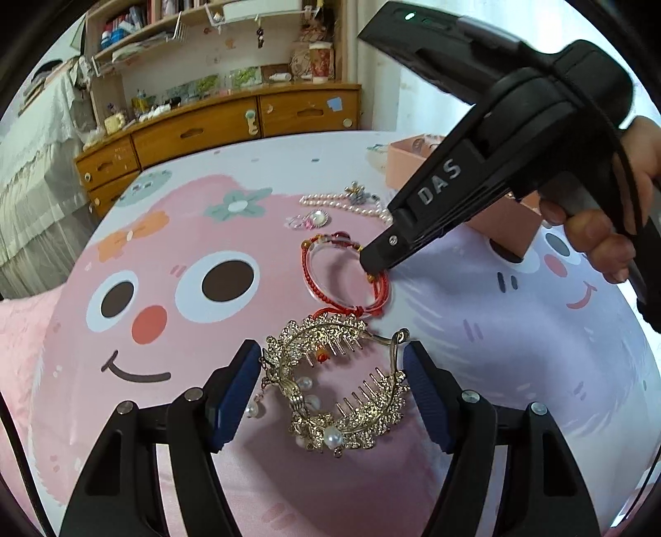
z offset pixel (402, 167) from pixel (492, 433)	18.8 centimeters
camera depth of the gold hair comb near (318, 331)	13.4 centimeters
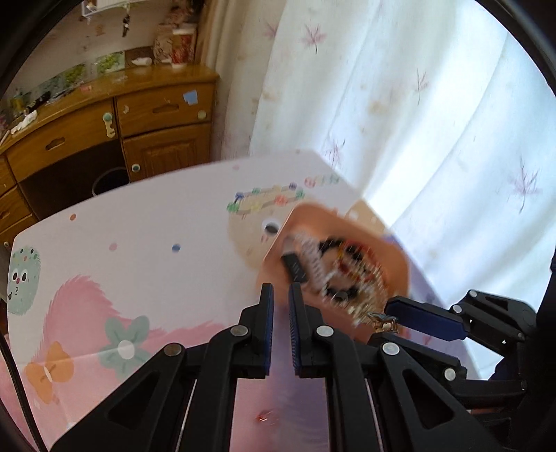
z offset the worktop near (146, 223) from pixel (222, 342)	17.8 centimeters
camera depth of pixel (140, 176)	66.7 centimeters
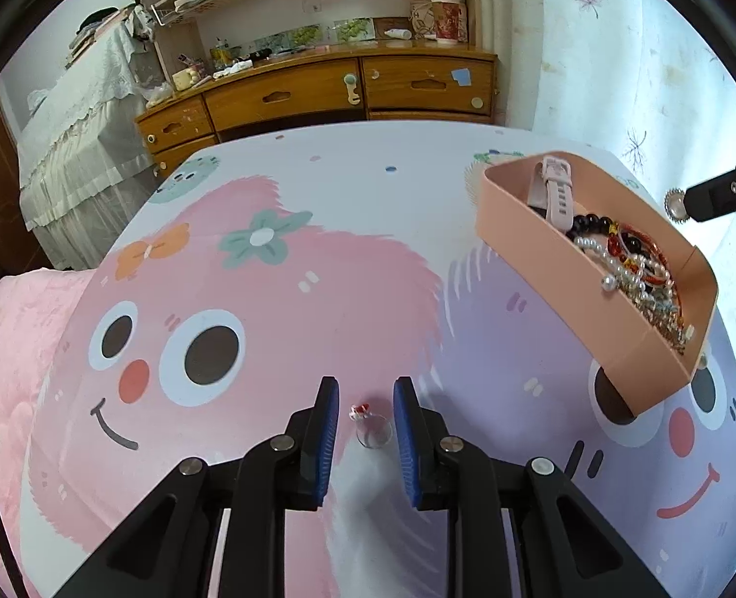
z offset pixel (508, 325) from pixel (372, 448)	3.1 centimeters
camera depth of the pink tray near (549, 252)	14.5 centimeters
